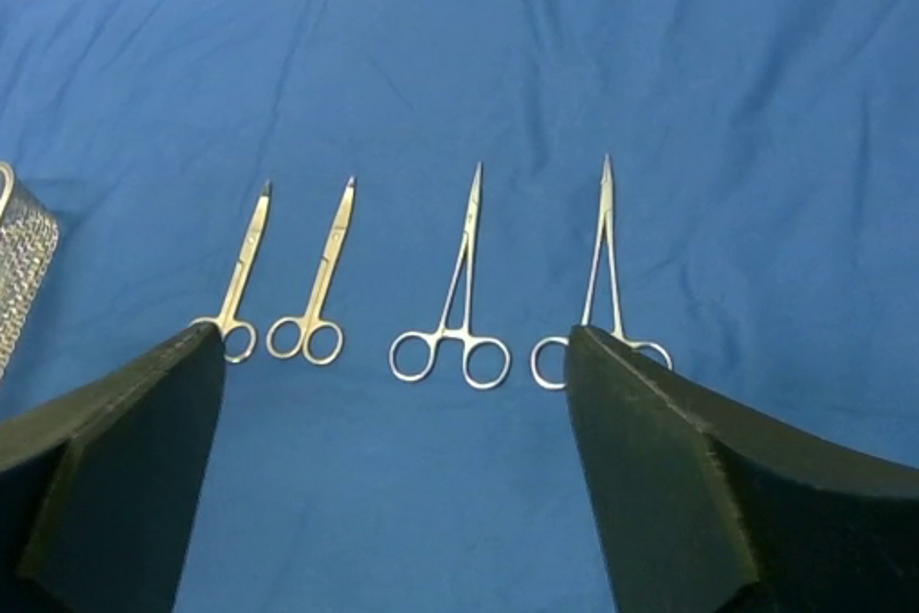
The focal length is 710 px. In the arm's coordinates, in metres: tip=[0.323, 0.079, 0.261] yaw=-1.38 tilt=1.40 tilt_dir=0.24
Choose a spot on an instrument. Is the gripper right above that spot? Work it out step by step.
Instrument: at (444, 332)
Going straight down, the gripper lands at: (522, 516)
Error right in the image ≈ -0.039 m
Error up in the image ≈ 0.106 m
Image right, in the arm's axes = (cos(yaw), sin(yaw)) = (cos(-1.38), sin(-1.38)) = (0.190, -0.982)
Image up, in the arm's axes = (-sin(yaw), cos(yaw)) = (0.982, 0.190)
Move = error right * image right + error up * image up = -0.039 * (0.190, -0.982) + 0.106 * (0.982, 0.190) = (0.097, 0.058) m
New position = tip + move = (0.323, 0.079) + (0.097, 0.058) = (0.420, 0.137) m
Distance to move = sqrt(0.097^2 + 0.058^2) = 0.113 m
Lined up (within 0.02 m)? 0.113 >= 0.02, so no
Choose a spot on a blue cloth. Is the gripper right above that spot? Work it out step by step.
Blue cloth: at (772, 78)
Going straight down, the gripper lands at: (522, 516)
Error right in the image ≈ 0.182 m
Error up in the image ≈ 0.259 m
Image right, in the arm's axes = (cos(yaw), sin(yaw)) = (cos(-1.38), sin(-1.38)) = (0.190, -0.982)
Image up, in the arm's axes = (-sin(yaw), cos(yaw)) = (0.982, 0.190)
Move = error right * image right + error up * image up = 0.182 * (0.190, -0.982) + 0.259 * (0.982, 0.190) = (0.289, -0.130) m
New position = tip + move = (0.323, 0.079) + (0.289, -0.130) = (0.612, -0.051) m
Distance to move = sqrt(0.289^2 + (-0.130)^2) = 0.317 m
Lined up (within 0.02 m)? 0.317 >= 0.02, so no
